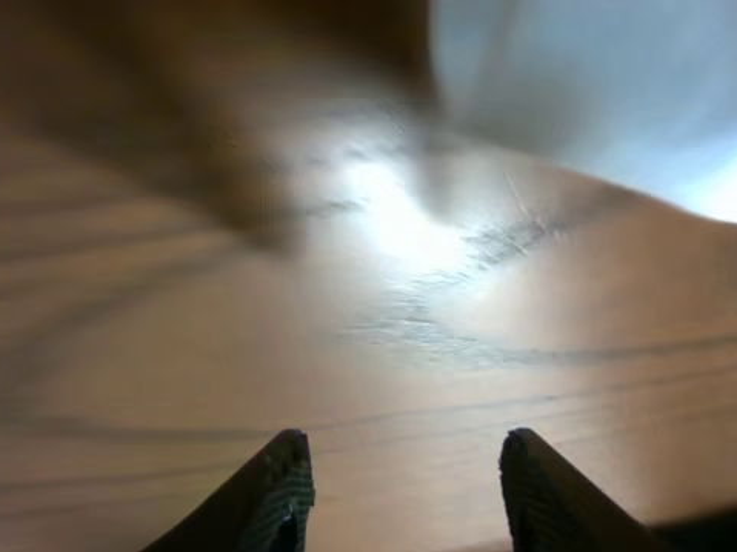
end effector lateral offset to the white cloth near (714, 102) - Right 6.4 centimetres.
the white cloth depth - 10.2 centimetres.
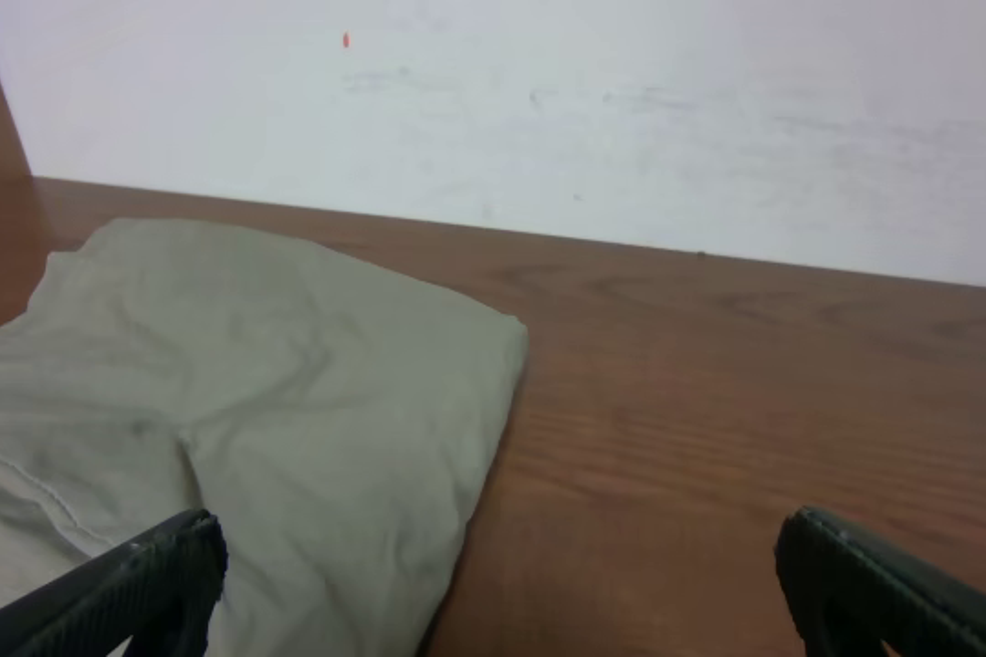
end effector lateral offset to the white cloth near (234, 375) - Left 13.4 centimetres.
the white cloth depth - 29.4 centimetres.
